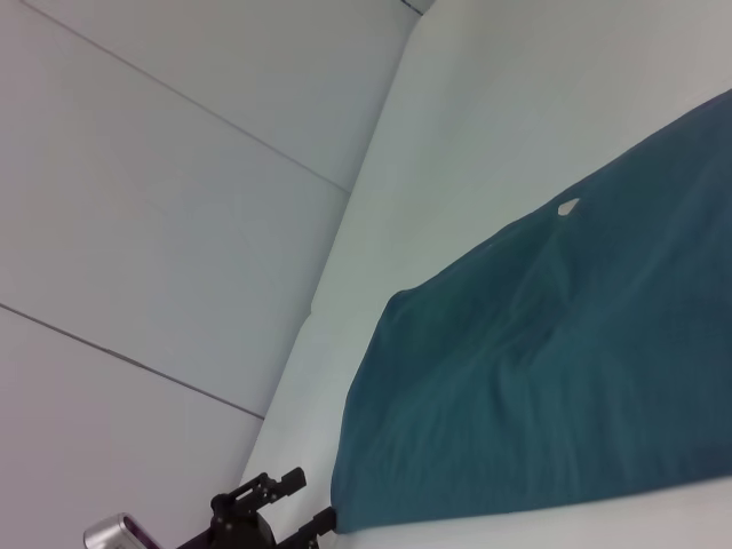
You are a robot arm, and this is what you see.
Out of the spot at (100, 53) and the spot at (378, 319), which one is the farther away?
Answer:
The spot at (100, 53) is further away.
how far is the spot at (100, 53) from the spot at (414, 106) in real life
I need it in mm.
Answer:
That's roughly 450 millimeters.
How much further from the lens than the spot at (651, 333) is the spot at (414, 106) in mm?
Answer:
Something like 657 millimeters.
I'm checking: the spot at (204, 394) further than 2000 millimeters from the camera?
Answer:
No
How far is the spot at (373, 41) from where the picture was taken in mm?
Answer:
1196 millimeters.
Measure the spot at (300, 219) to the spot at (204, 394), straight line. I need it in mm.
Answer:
The distance is about 304 millimeters.
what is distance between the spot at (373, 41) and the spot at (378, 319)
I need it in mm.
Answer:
The distance is about 639 millimeters.
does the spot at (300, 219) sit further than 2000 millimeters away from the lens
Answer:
No
